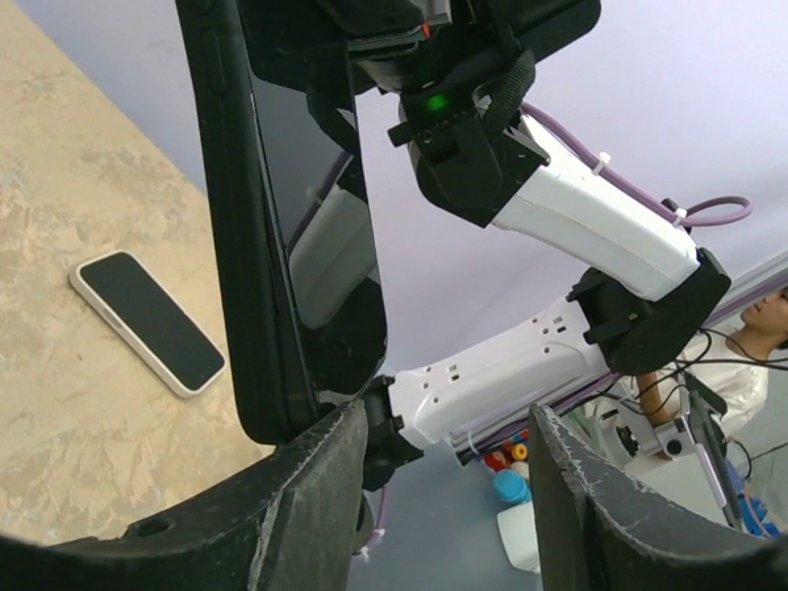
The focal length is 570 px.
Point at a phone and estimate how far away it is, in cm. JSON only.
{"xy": [112, 279], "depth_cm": 51.1}
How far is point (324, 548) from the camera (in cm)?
10.3
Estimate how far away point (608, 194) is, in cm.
36.5
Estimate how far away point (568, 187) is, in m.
0.342
